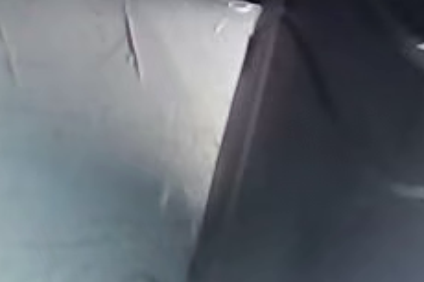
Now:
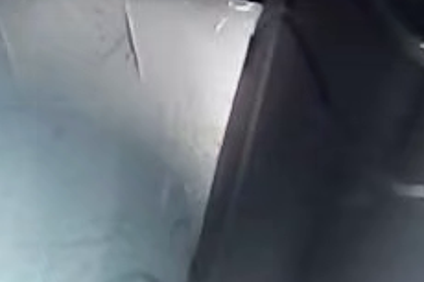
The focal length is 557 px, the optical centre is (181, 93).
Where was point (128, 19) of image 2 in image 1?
moved
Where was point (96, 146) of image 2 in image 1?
moved
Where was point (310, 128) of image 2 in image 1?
on the gripper
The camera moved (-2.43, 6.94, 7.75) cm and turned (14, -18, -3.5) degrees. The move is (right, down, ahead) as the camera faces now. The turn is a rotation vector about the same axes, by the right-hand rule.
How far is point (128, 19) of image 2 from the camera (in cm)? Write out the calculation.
In image 1: it moved, so can't triangulate
Depth ~ 8.6 cm
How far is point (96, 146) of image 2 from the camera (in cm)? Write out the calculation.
In image 1: it moved, so can't triangulate
Depth ~ 8.3 cm
